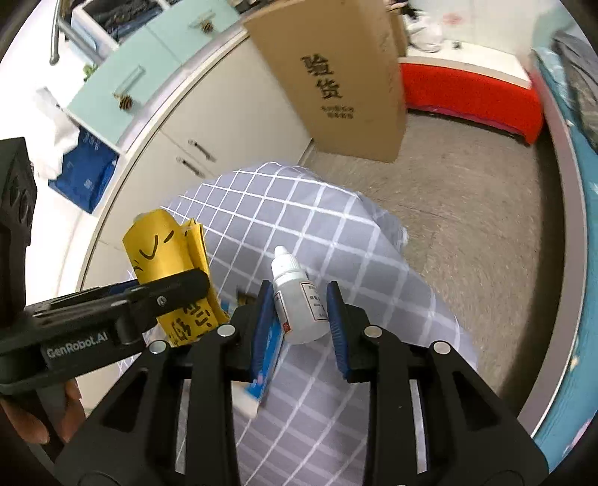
I want the one farther from the camera, the white bottle at (297,301) or the surface at (339,411).
the surface at (339,411)
How far into the scene is the surface at (277,32), counting from the camera?
about 58.7 centimetres
distance the surface at (339,411) and the white bottle at (297,301)
about 14.8 centimetres
how far the surface at (302,90) from the surface at (140,172)
about 71.9 centimetres
